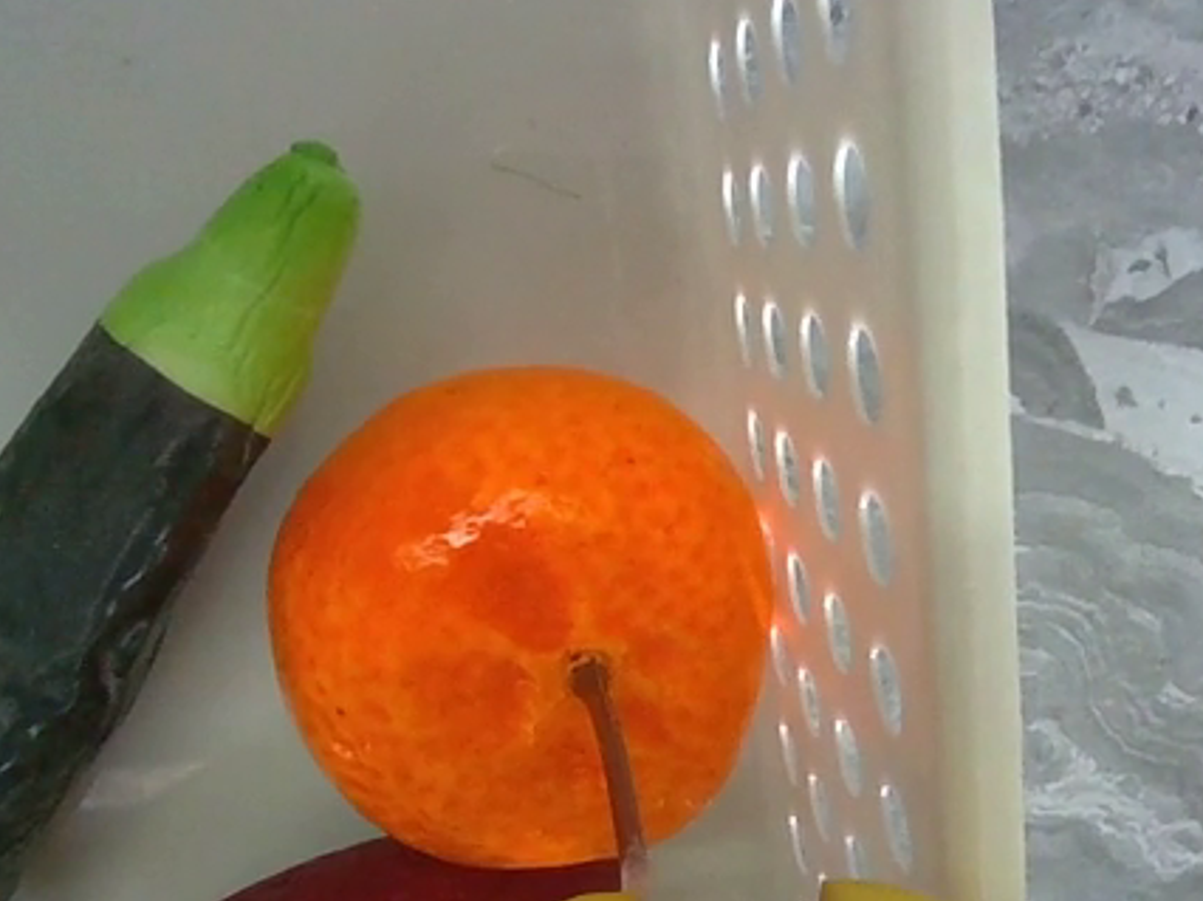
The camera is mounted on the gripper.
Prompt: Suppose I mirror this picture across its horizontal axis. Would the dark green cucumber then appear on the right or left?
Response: left

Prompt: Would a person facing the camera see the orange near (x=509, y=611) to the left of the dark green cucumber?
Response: yes

